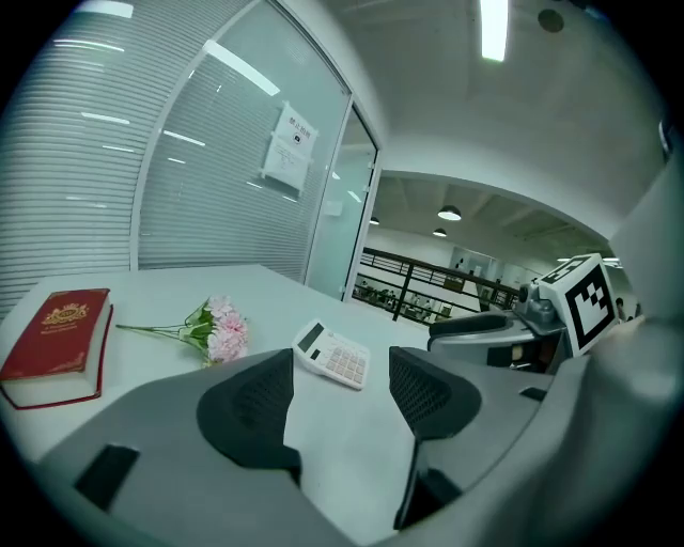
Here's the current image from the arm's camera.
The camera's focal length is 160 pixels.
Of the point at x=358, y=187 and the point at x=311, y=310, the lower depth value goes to the point at x=311, y=310.
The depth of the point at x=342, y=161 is 1.49 metres.
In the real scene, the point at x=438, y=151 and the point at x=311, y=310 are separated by 2.70 metres, point to point.
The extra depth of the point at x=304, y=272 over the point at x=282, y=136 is 0.63 metres.
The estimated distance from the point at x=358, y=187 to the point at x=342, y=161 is 0.51 metres.
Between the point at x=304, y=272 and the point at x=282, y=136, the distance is 1.03 metres.
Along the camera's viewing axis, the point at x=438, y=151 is 1.77 metres out.
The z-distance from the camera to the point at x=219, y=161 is 0.55 metres.
